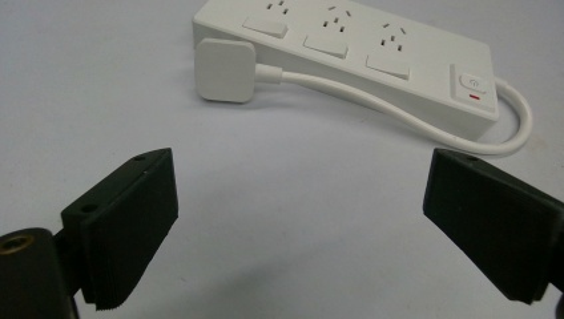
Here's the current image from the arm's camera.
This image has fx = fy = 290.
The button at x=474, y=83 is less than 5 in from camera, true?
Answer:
No.
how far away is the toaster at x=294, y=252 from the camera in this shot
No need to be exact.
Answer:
Toaster not visible.
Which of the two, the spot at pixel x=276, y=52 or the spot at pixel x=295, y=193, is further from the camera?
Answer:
The spot at pixel x=276, y=52.
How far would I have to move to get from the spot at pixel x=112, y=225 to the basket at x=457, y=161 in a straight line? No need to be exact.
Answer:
No basket visible.
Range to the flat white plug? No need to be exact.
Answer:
7 in.
